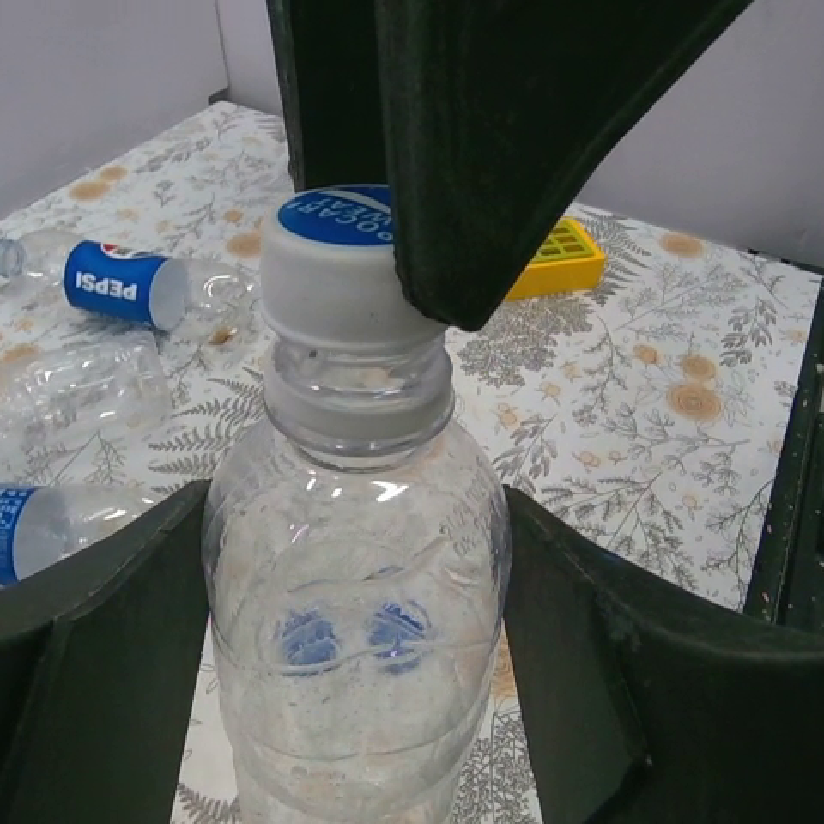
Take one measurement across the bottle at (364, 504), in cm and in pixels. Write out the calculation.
Actual size ≈ 5.5 cm
Endpoints: (208, 504), (505, 504)
Size in pixels = 505 − 208 = 297 px
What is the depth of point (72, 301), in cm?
52.4
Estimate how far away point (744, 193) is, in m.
0.658
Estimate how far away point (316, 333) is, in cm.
9.3
